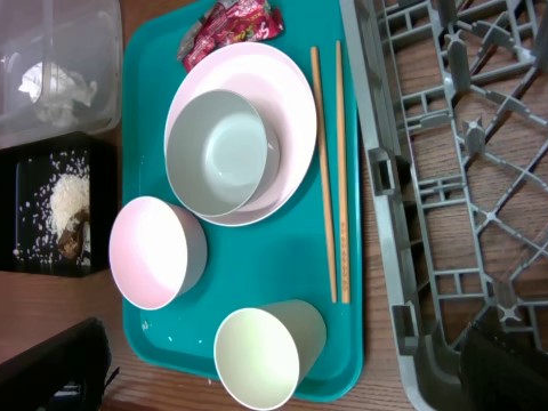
Which direction and how far sideways to align the fingertips with the deeper bowl @ (222, 147), in millimeters?
Answer:
left by 68
Which direction and how far sideways to align the fingertips with the pale plate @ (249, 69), in millimeters?
Answer:
left by 37
Which direction and how far sideways to align the fingertips with the cup @ (270, 336), in millimeters?
Answer:
left by 12
Which direction and how far sideways to align the fingertips with the teal tray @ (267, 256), in millimeters?
Answer:
left by 18
Which direction and how far sideways to align the fingertips with the red wrapper, in millimeters?
Answer:
left by 47
Tool tip moves 200 millimeters along its heading. Still short of the deeper bowl @ (222, 147) afterwards? Yes or no?
Answer:
Yes
Report the distance the red wrapper lies ahead of the fingertips along the gripper's heading. Give it in millimeters. Just the number.
Answer:
338
